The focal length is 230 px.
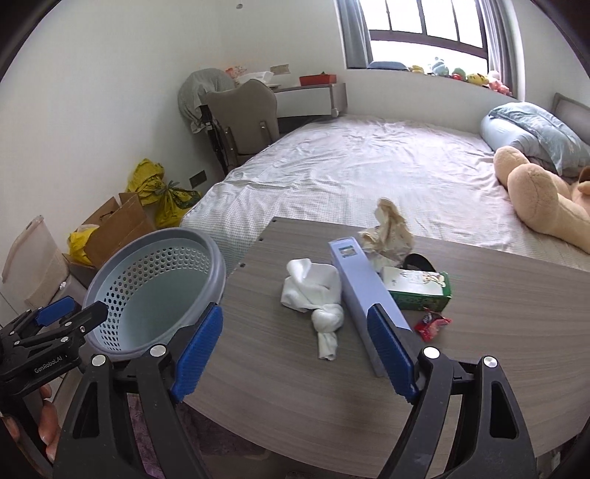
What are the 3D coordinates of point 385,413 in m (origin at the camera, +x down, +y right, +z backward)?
(0.147, 0.079, -0.146)

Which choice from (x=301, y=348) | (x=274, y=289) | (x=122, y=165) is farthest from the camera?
(x=122, y=165)

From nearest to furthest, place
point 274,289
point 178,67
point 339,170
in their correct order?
point 274,289, point 339,170, point 178,67

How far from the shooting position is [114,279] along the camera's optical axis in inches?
12.84

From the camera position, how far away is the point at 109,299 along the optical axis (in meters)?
0.31

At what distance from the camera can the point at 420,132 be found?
107.0 cm

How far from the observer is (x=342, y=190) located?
0.62 metres

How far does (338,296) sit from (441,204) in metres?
0.48

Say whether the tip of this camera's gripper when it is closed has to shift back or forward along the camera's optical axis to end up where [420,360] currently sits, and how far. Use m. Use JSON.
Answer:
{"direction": "back", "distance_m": 0.062}

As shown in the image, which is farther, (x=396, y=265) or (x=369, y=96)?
(x=369, y=96)

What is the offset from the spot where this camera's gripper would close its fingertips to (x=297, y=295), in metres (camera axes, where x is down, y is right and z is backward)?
(0.015, 0.001, -0.108)

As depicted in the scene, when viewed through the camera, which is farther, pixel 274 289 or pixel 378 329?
pixel 274 289

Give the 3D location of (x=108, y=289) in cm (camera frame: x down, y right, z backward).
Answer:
(8.0, -34.5, -30.8)

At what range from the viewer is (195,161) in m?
1.54

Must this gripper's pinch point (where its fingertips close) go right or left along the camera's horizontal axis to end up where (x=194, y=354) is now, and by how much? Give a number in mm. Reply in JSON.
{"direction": "left", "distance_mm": 41}

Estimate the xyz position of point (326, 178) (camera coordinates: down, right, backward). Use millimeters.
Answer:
(-215, 98, -685)

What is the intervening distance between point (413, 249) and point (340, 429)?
0.24 meters

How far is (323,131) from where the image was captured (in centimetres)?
113.5

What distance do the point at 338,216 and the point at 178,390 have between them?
1.646 feet

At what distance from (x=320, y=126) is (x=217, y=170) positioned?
97.5 cm

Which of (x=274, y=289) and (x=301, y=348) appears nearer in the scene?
(x=301, y=348)

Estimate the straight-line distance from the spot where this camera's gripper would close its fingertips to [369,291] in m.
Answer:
0.10

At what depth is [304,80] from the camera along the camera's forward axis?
4.175 ft

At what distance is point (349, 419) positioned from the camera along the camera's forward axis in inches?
5.89

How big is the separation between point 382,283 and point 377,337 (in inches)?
4.56

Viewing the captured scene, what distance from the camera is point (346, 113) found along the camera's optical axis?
4.928 ft

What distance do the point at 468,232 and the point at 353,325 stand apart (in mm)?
420
